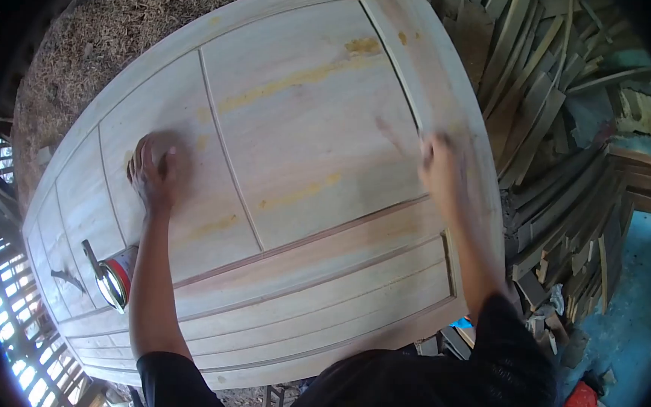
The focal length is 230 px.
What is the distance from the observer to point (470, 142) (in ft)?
1.312

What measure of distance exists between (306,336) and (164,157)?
18.16 inches

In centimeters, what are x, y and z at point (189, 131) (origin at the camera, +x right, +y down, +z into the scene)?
(-25.2, -13.7, 36.3)

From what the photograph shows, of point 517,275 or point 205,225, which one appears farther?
point 517,275

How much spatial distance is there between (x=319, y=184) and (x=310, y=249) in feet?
0.384

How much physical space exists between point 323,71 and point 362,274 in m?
0.391

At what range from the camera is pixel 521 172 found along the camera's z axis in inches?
51.07

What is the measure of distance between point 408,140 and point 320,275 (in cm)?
29.8

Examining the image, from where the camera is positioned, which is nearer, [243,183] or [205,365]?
[243,183]

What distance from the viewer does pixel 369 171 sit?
399mm

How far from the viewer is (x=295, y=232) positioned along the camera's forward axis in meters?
0.408

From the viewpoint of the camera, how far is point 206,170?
377 mm

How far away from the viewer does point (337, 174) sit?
39.8cm

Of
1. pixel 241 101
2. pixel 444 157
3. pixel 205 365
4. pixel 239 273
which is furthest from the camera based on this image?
pixel 205 365

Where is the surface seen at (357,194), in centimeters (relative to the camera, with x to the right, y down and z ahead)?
(5.6, -1.6, 40.4)

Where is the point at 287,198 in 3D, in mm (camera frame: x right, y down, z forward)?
(-67, -9, 398)

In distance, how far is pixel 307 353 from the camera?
443 millimetres

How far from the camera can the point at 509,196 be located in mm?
1410

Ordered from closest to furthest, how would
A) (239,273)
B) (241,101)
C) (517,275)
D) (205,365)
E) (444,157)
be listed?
(444,157) < (241,101) < (239,273) < (205,365) < (517,275)

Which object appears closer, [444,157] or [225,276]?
[444,157]

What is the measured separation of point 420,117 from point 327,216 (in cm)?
25.8

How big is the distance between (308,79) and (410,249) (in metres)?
0.374

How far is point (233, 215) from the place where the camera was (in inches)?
15.56
